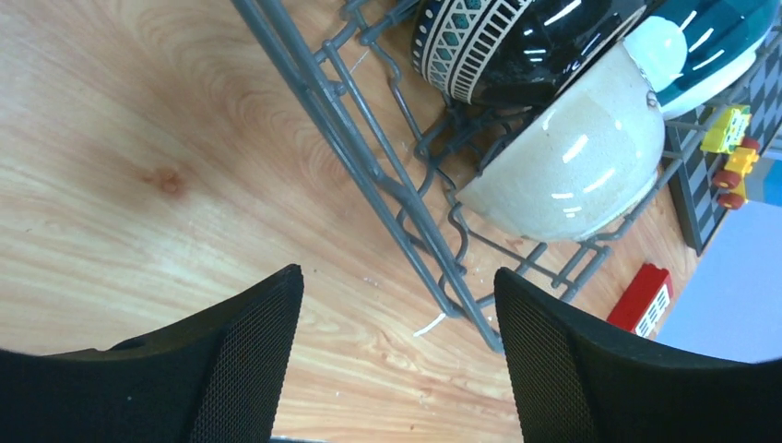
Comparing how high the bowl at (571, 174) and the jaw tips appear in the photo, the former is higher.
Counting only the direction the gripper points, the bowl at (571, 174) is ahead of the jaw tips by 5.2 centimeters.
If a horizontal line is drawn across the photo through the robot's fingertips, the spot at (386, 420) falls below it.
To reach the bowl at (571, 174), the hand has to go right.
